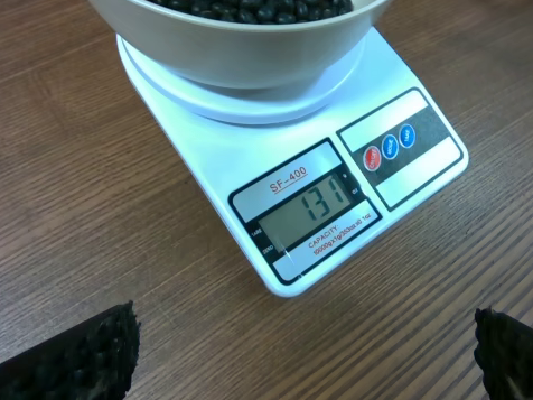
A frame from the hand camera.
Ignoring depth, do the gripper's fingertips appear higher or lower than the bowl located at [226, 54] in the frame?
The gripper's fingertips are lower in the frame.
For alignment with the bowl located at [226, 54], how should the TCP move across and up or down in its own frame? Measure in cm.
It's 3.3 centimeters left and 6.1 centimeters up in the gripper's frame.
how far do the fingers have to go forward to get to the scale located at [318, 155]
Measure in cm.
Approx. 12.4 centimeters.
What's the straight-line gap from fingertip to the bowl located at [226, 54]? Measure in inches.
About 4.0 inches from the bowl located at [226, 54].
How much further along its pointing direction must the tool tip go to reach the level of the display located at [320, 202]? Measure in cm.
10.8 centimeters more.
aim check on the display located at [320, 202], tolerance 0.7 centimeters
No
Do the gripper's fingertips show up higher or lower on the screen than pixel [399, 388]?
The gripper's fingertips are higher in the shot.
